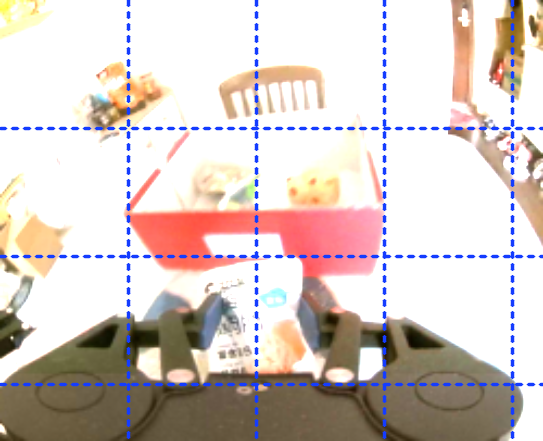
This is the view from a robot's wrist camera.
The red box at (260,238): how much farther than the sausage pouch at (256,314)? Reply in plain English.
Measured from the camera, the red box at (260,238) sits behind the sausage pouch at (256,314) by 13.5 cm.

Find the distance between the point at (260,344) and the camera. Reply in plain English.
The camera sees the point at (260,344) at a depth of 12.1 cm.

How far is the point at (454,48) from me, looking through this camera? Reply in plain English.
The point at (454,48) lies at roughly 182.6 cm from the camera.

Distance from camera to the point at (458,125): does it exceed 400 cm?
No.

